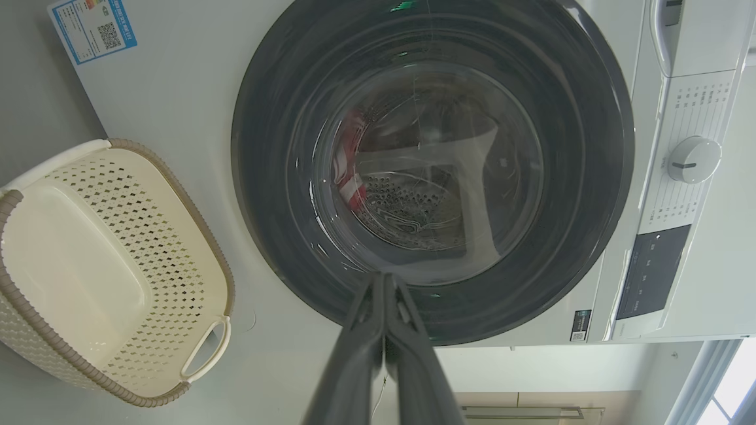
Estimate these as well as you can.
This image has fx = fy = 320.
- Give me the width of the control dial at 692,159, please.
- 1.9 in
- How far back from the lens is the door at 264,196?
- 14.9 in
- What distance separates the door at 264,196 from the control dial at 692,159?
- 18.8 in
